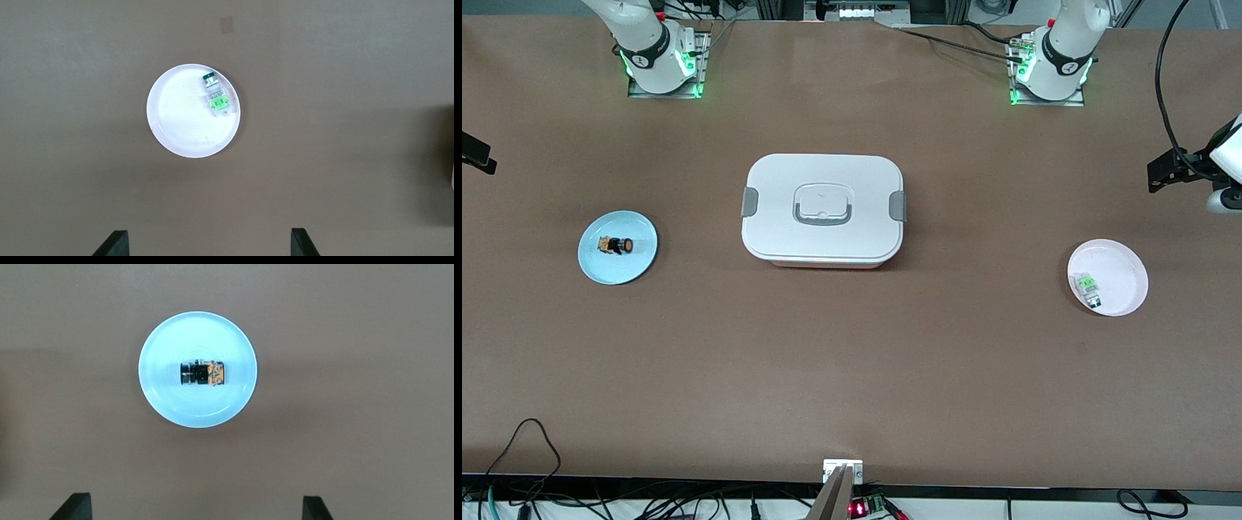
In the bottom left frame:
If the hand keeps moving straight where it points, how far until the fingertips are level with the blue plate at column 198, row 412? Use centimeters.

42.8cm

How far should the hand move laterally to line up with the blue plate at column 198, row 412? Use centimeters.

2.7cm to the left

